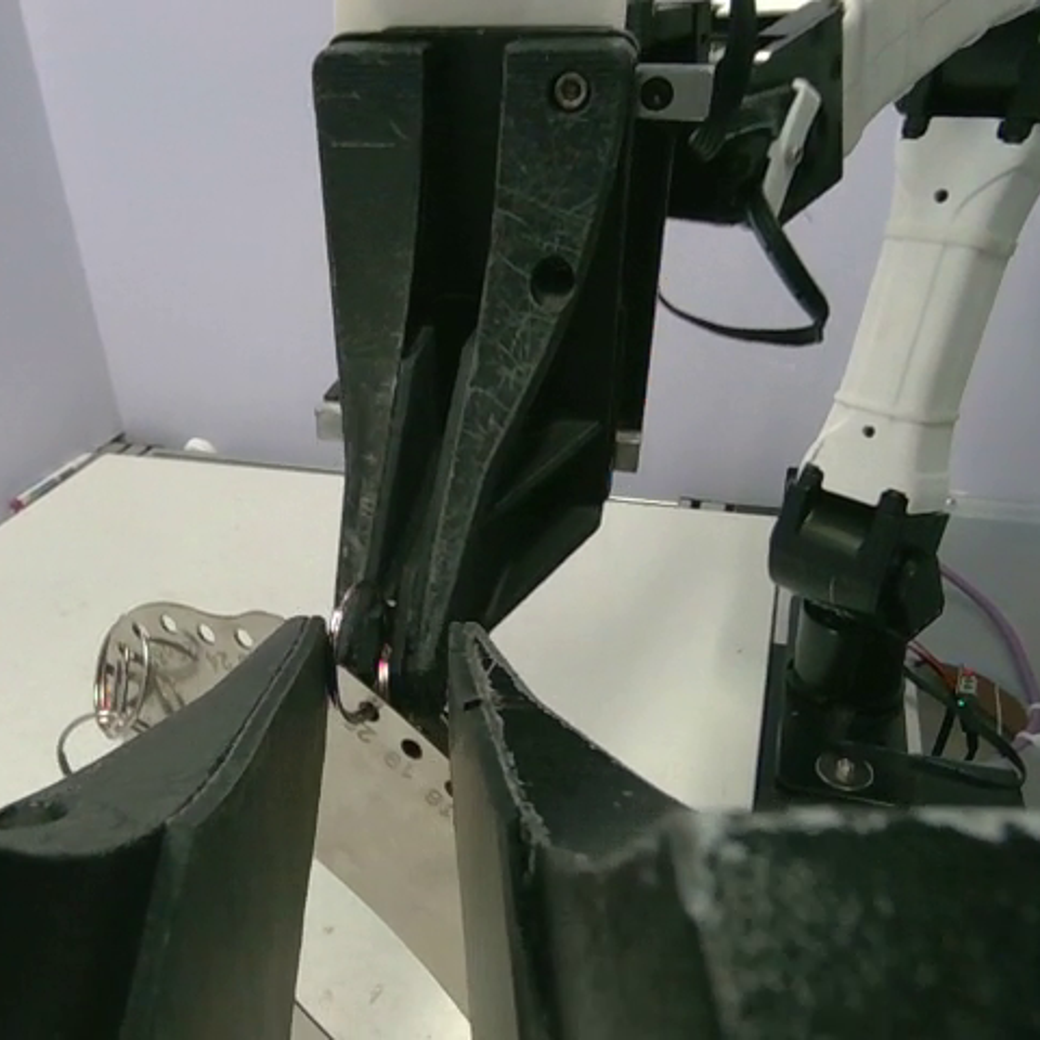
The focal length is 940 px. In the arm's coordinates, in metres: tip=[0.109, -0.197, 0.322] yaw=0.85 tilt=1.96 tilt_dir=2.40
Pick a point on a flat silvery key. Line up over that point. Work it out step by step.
Flat silvery key: pixel (382, 791)
Where the gripper would land: (397, 763)
Error right in the picture ≈ -0.004 m
Error up in the picture ≈ -0.002 m
Picture right, in the arm's axes = (cos(yaw), sin(yaw)) = (cos(0.85), sin(0.85)) = (0.660, 0.751)
Picture up, in the arm's axes = (-sin(yaw), cos(yaw)) = (-0.751, 0.660)
Move = error right × picture right + error up × picture up = -0.004 × (0.660, 0.751) + (-0.002) × (-0.751, 0.660) = (-0.001, -0.004) m
Goal = tip + move = (0.109, -0.197) + (-0.001, -0.004) = (0.108, -0.201) m
Distance to move = √((-0.001)² + (-0.004)²) = 0.004 m
Lined up before the move (within 0.02 m)? 0.004 < 0.02, so yes
